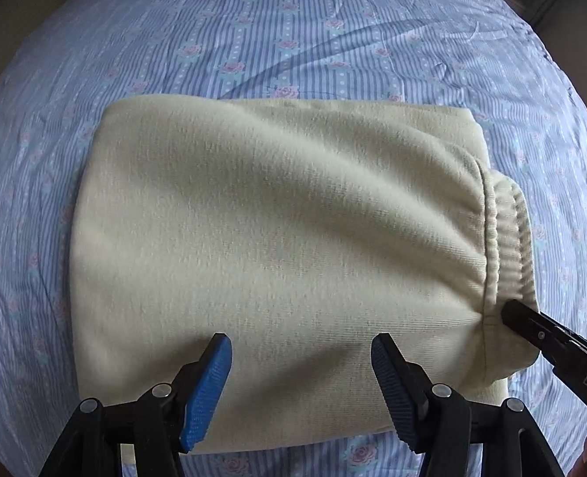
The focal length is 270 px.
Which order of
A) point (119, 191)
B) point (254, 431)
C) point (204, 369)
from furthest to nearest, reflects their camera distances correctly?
point (119, 191), point (254, 431), point (204, 369)

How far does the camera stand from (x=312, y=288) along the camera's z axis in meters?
0.135

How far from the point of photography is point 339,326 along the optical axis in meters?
0.129

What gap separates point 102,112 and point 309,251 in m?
0.262

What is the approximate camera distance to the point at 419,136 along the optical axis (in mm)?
146

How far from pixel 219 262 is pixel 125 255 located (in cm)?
5.9

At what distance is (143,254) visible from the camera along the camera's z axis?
13.6 centimetres

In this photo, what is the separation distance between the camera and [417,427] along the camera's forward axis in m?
0.058

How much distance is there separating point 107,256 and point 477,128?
0.947 ft

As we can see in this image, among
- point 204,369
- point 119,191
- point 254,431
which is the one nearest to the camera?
point 204,369

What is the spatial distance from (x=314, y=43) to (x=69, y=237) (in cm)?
29.8

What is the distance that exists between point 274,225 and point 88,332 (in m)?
0.130

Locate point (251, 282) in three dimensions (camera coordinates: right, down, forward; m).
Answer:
(-0.021, 0.022, 0.134)

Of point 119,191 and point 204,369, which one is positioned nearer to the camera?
point 204,369

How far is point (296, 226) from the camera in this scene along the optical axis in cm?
14.1

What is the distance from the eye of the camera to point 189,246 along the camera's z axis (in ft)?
0.453

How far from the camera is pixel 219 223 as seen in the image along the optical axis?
0.141 m

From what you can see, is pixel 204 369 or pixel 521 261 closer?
pixel 204 369

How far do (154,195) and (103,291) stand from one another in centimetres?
6.4

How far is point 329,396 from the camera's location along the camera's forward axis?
4.86 inches

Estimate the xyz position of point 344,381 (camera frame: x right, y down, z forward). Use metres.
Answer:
(0.026, 0.074, 0.124)

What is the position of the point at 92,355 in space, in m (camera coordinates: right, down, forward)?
(-0.122, 0.065, 0.117)

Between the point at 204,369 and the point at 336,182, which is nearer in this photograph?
the point at 204,369
